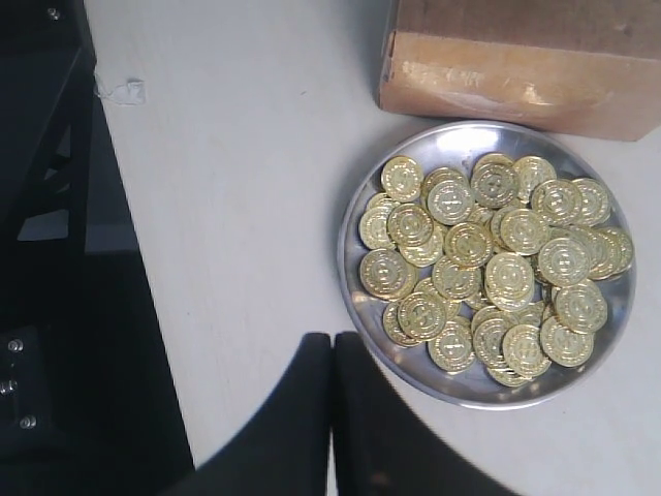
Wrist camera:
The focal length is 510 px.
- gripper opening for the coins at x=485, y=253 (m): 0.03
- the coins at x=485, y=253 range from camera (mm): 364
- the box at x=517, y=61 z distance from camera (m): 0.30
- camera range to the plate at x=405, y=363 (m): 0.35
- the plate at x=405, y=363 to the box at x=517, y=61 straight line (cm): 21
